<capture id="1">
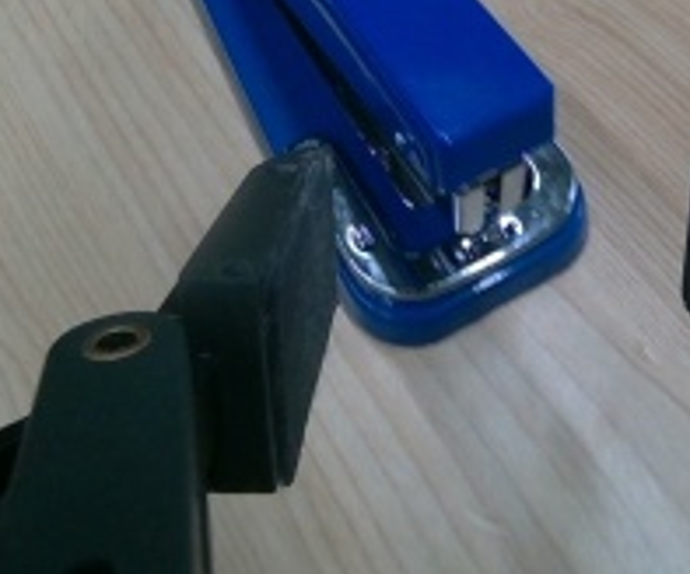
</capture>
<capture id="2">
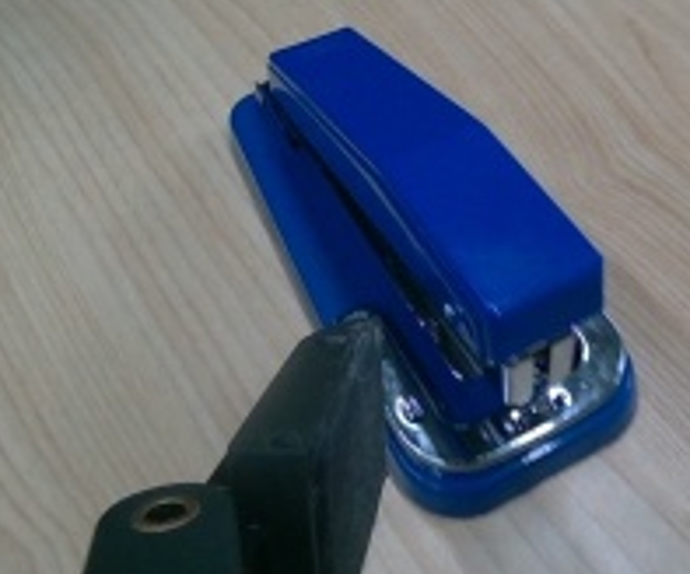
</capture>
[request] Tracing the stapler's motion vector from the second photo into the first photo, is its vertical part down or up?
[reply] up
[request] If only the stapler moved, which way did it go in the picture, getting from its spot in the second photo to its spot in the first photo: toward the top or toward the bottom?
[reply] toward the top
